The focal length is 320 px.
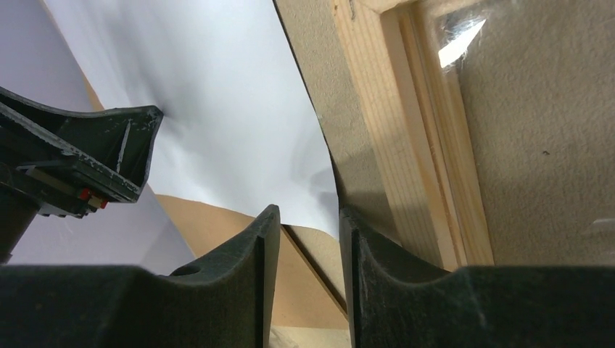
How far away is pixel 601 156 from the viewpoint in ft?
0.233

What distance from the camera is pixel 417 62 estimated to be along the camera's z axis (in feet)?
0.271

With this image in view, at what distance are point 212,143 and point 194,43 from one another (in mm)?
69

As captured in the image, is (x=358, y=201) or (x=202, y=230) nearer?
(x=358, y=201)

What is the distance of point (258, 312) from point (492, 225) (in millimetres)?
76

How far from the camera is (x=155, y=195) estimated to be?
46.6 centimetres

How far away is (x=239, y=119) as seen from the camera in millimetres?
180

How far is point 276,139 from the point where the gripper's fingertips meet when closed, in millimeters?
42

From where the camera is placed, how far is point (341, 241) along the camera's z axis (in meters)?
0.140

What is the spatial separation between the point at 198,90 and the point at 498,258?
18.5cm

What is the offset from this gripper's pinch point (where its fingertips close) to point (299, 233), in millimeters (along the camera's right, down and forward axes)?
(-7, 18, 47)

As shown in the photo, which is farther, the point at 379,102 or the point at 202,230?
the point at 202,230

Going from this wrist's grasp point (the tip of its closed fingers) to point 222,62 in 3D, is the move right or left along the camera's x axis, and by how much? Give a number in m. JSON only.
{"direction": "left", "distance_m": 0.046}

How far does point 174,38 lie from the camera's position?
0.620 feet

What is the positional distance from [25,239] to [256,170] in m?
0.427

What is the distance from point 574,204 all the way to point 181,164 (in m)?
0.291

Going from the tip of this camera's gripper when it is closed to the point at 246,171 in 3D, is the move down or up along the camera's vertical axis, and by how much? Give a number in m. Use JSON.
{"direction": "up", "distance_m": 0.020}

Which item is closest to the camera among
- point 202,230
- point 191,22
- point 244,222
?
point 191,22

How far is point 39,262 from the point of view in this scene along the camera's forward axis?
0.426 meters

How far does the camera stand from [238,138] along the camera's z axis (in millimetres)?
192

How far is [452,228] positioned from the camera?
0.320 feet

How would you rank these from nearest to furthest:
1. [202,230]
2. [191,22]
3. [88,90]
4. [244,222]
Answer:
[191,22] < [244,222] < [202,230] < [88,90]

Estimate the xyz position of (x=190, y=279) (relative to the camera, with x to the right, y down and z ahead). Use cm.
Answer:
(-2.6, 2.1, 6.6)

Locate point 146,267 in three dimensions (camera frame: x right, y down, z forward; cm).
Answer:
(-26.5, 14.1, 49.7)

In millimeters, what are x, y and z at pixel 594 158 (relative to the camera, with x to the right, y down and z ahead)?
(65, -5, 72)

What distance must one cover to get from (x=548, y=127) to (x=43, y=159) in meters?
0.248

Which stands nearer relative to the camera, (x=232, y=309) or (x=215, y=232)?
(x=232, y=309)
